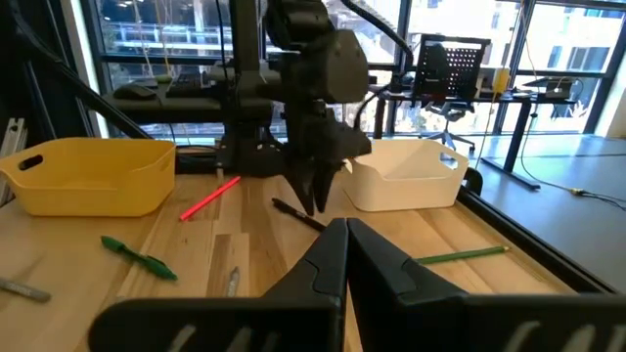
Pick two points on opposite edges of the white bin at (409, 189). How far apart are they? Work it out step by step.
Physical span ≈ 18.6 cm
Edges: (347, 175), (463, 175)
Span in pixels = 463 − 347 = 116 px
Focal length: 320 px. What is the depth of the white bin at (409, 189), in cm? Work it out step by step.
Distance from the camera = focal length × physical span / span in pixels = 320 × 18.6 / 116 = 51.3 cm
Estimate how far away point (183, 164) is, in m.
0.606
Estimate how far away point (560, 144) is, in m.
3.871
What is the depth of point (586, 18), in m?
3.636
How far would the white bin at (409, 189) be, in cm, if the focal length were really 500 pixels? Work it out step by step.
Distance from the camera = focal length × physical span / span in pixels = 500 × 18.6 / 116 = 80.2 cm
